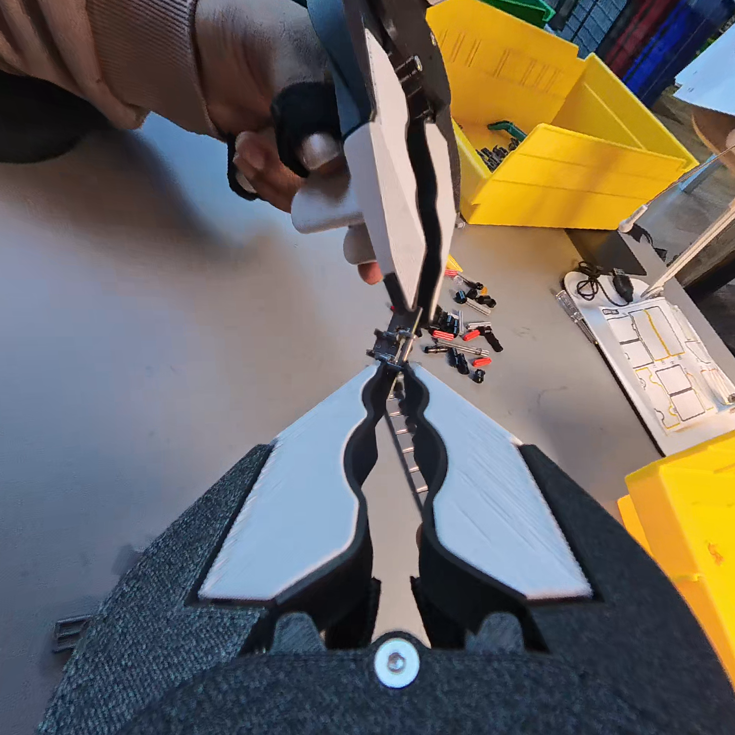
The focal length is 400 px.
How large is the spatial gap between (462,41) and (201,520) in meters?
0.544

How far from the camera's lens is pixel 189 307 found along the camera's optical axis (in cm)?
23.9

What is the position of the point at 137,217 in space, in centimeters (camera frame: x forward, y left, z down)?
(26.2, 13.5, -8.7)

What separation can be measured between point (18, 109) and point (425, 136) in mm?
231

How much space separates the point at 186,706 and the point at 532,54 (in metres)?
0.642

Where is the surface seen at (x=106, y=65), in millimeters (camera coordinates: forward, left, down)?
(232, 131, -151)

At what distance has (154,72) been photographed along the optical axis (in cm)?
22.6

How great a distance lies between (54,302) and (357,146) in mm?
169

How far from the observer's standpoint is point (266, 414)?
21.6 centimetres

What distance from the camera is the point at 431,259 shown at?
0.543 ft

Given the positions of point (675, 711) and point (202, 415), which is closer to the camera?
point (675, 711)

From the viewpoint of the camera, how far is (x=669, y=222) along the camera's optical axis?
276.1 cm

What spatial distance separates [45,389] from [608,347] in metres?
0.398

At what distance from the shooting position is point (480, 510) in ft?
0.243

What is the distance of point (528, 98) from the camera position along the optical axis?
1.756 ft

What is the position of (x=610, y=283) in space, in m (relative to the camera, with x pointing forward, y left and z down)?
(0.427, -0.270, -0.091)

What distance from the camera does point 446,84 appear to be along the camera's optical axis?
0.213 m

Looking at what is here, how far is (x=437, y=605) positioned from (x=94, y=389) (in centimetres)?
18.9

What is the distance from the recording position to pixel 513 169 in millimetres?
343
